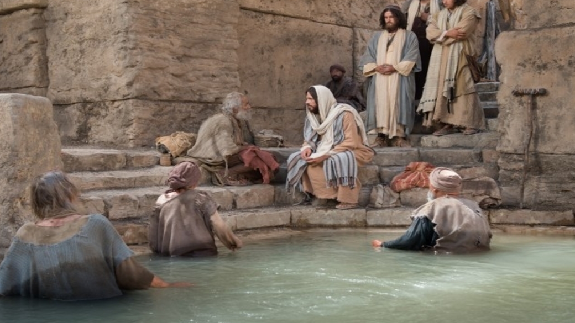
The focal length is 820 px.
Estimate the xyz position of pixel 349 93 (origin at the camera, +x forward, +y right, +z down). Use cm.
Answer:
(1157, 87, -96)

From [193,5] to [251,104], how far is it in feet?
6.00

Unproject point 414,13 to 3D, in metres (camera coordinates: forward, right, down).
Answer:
(10.97, 1.70, -1.98)

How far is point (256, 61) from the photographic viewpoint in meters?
11.1

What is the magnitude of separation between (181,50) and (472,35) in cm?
360

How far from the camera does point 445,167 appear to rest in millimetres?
8995

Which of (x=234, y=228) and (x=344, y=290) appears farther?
(x=234, y=228)

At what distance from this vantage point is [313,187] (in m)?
8.46

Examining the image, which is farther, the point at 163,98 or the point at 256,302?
the point at 163,98

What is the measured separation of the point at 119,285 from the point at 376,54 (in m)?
6.47

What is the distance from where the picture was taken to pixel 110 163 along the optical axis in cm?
832

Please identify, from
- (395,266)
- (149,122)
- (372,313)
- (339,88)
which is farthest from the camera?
(339,88)

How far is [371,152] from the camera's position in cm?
868

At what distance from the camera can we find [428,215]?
632cm

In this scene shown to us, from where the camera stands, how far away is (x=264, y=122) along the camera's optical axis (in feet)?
36.9

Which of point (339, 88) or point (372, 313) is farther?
point (339, 88)

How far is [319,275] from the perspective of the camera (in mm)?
5507

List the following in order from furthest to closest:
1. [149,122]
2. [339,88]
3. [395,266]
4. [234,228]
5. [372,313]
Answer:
[339,88], [149,122], [234,228], [395,266], [372,313]

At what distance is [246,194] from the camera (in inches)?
329

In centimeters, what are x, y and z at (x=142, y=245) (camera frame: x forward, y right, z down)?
(685, -120, 70)

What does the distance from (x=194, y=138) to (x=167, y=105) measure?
2.33 feet

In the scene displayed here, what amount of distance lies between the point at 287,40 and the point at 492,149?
366 centimetres

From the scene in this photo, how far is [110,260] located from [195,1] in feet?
18.7
